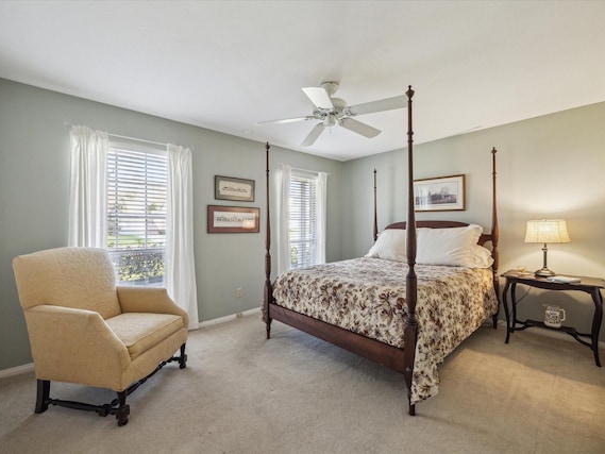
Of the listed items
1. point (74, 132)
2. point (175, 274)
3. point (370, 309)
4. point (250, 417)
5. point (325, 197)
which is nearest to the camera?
point (250, 417)

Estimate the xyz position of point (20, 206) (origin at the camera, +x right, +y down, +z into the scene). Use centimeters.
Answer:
(-244, -17, 243)

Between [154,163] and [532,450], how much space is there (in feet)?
13.0

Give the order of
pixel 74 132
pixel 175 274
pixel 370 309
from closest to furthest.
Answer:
pixel 370 309 → pixel 74 132 → pixel 175 274

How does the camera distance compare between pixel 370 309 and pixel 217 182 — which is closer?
pixel 370 309

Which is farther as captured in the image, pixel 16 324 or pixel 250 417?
pixel 16 324

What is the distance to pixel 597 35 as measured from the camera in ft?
6.19

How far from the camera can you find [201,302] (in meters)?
3.57

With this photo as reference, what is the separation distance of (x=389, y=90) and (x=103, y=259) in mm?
3005

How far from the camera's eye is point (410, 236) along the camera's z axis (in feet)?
6.64

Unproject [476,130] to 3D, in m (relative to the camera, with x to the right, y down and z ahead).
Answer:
(2.28, -1.27, 3.73)

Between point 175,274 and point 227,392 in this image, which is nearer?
point 227,392

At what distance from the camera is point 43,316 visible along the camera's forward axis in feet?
6.06

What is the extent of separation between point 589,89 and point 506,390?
9.12ft

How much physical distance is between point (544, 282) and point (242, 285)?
11.2 ft

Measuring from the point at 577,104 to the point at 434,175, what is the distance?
1.62m

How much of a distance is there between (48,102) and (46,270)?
5.30 ft

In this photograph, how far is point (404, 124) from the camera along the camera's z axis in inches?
138

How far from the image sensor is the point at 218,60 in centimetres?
216

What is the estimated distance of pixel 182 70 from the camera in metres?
2.30

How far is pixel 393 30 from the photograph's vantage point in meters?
1.82

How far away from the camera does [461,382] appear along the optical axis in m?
2.29

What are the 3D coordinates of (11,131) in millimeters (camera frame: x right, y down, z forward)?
(-2490, -817, 2397)
